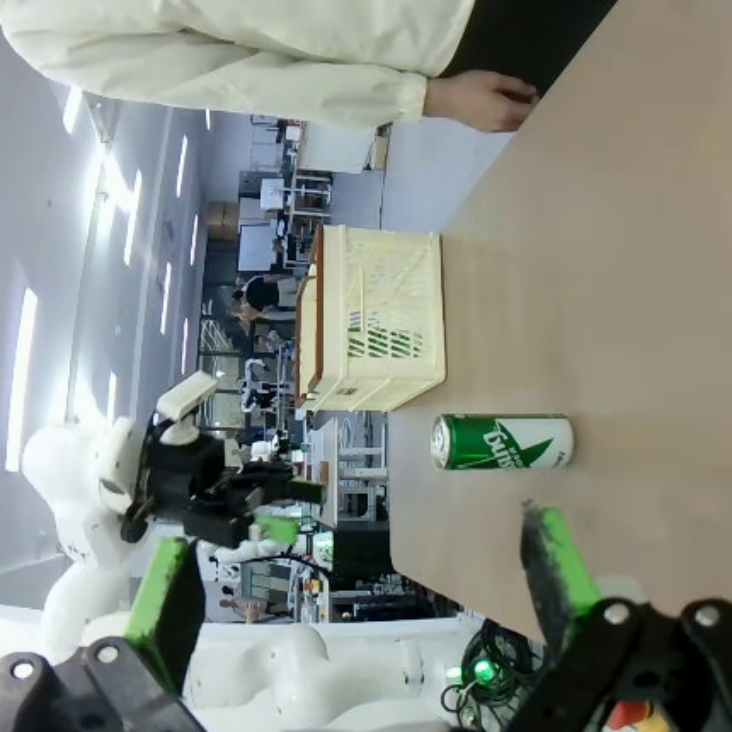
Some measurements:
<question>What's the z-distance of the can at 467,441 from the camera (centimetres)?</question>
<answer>55.7 centimetres</answer>
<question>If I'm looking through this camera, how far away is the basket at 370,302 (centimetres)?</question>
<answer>95.1 centimetres</answer>
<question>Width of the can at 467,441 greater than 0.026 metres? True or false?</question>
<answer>true</answer>
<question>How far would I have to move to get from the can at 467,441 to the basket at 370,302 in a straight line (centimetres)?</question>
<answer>43.8 centimetres</answer>
